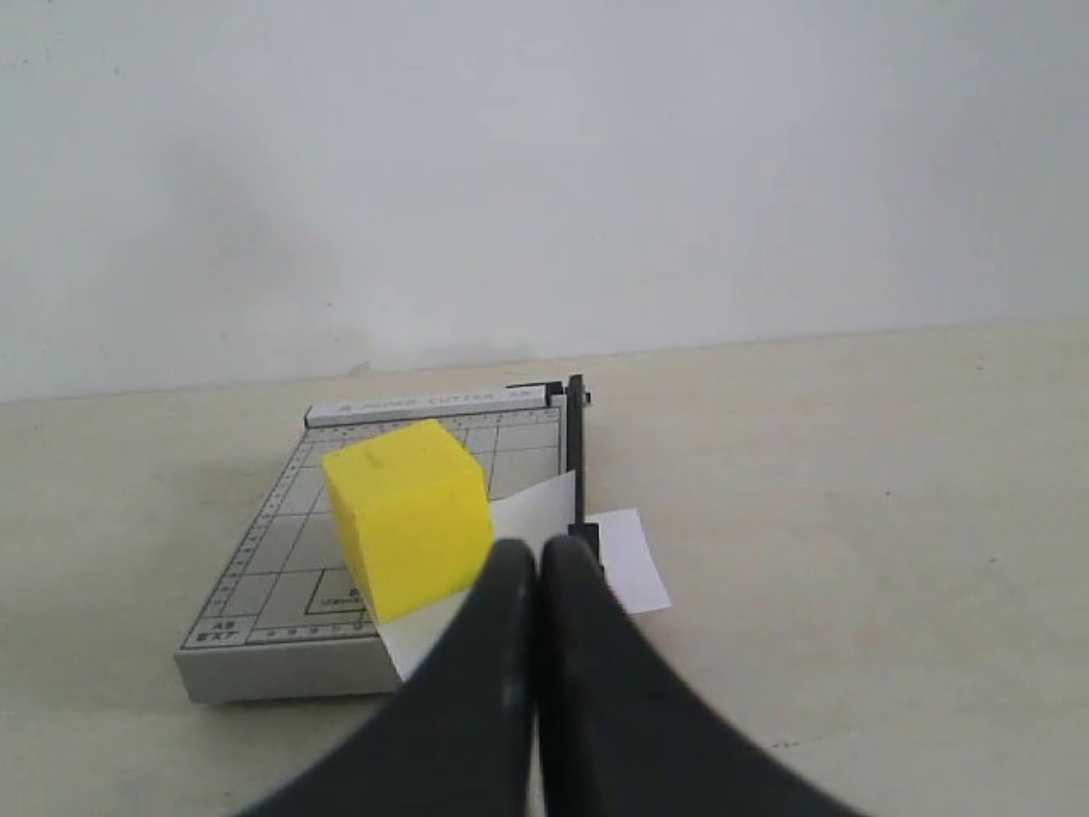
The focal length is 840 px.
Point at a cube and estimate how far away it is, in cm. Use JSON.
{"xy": [405, 485], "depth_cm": 37.4}
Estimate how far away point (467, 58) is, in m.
0.608
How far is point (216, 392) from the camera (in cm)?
73.7
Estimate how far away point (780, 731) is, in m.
0.353
